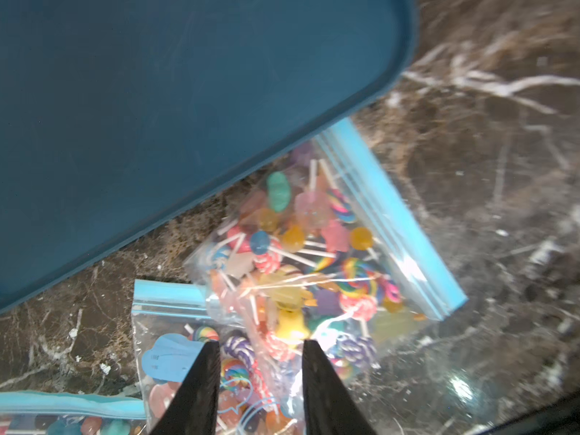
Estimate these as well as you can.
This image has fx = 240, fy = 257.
Q: How far are the tips of the gripper jaws from the blue tray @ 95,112 in cm?
A: 17.7
Q: left or right for the bag @ 322,265
A: right
Q: From the wrist camera, does the pale blue zip strip @ 390,209 show up left or right of the gripper?
A: right
Q: Along the tool's pointing axis, how far past the tip is the pale blue zip strip @ 390,209 in cm?
A: 9.1
Q: Report the depth value at the bag @ 322,265. Answer in cm.
A: 16.0
